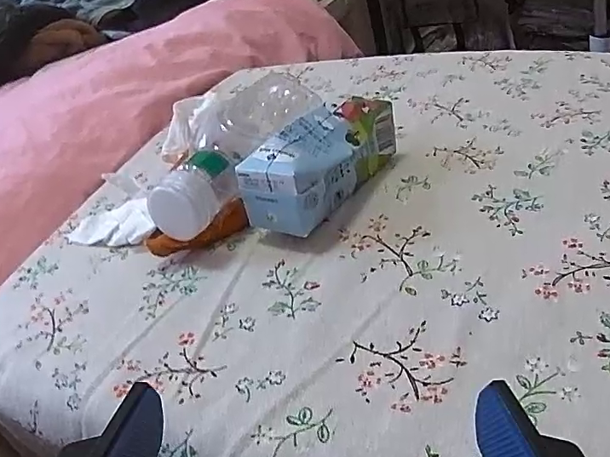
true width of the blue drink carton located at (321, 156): 2 inches.
